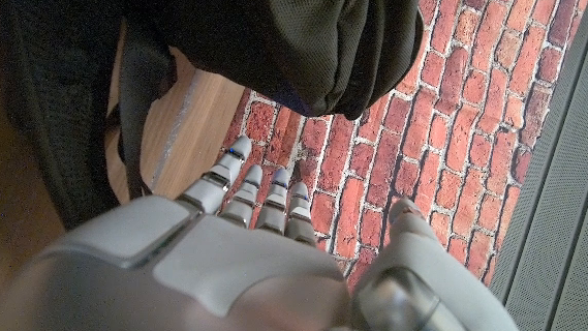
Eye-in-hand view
Input: how far behind the spot at pixel column 146, row 158, depth-wise, is the spot at pixel column 529, row 51 (cm)? Round it. Say it as you would aloud.
Output: Forty-one centimetres.
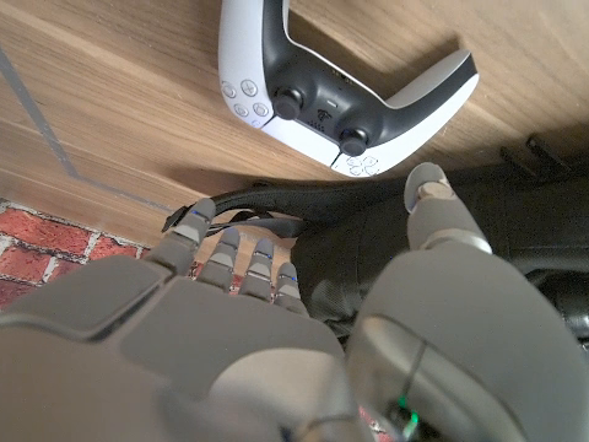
Input: how far behind the spot at pixel column 292, row 134, depth-wise, is the spot at pixel column 157, row 81 (cm)? Round it. Say it as you would aloud.
Output: Five centimetres.
